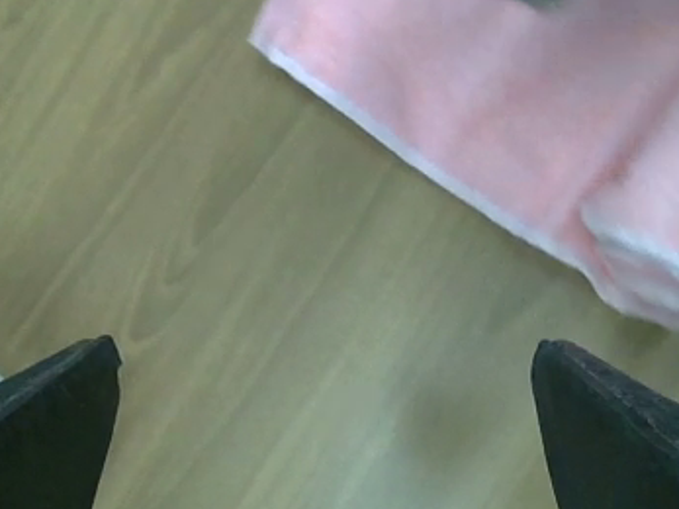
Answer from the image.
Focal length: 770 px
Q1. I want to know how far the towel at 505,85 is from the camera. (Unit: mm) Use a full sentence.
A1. The camera sees the towel at 505,85 at a depth of 353 millimetres.

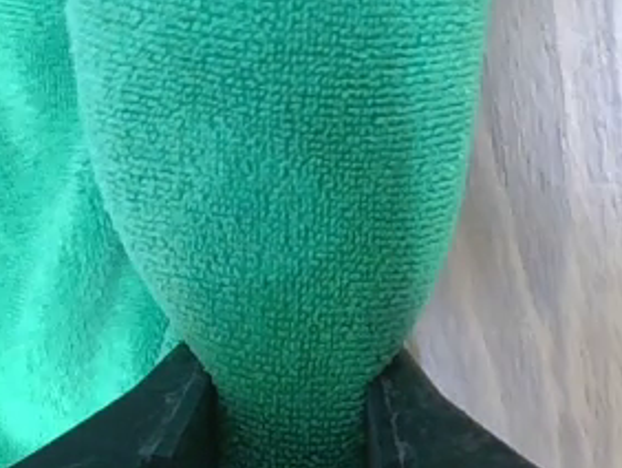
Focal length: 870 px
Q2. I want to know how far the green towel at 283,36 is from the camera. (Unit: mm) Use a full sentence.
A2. The camera sees the green towel at 283,36 at a depth of 97 millimetres.

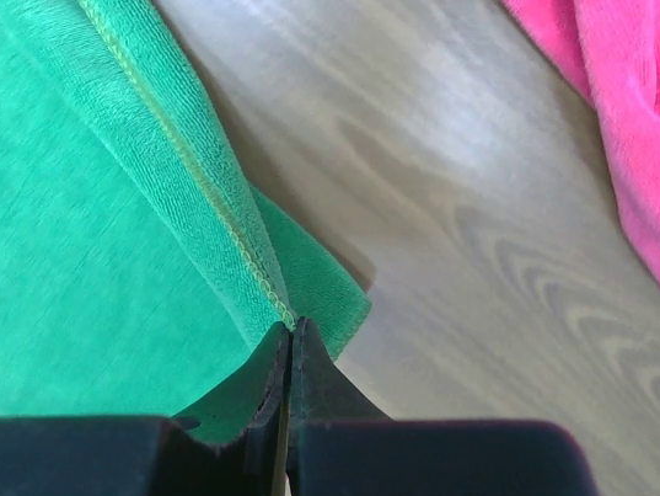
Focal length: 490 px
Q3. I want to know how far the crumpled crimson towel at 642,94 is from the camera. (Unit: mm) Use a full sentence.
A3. The camera sees the crumpled crimson towel at 642,94 at a depth of 153 millimetres.

